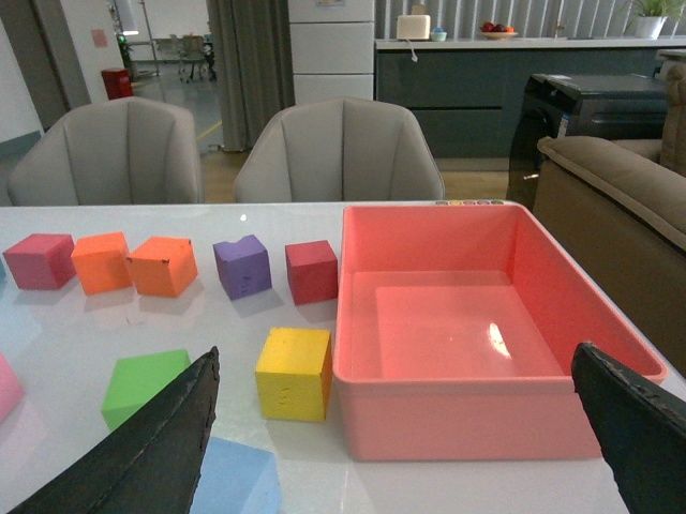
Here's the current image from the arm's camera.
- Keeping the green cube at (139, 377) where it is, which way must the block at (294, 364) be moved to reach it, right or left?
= left
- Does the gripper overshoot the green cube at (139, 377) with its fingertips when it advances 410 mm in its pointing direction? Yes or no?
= Yes
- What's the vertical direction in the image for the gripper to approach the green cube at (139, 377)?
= down
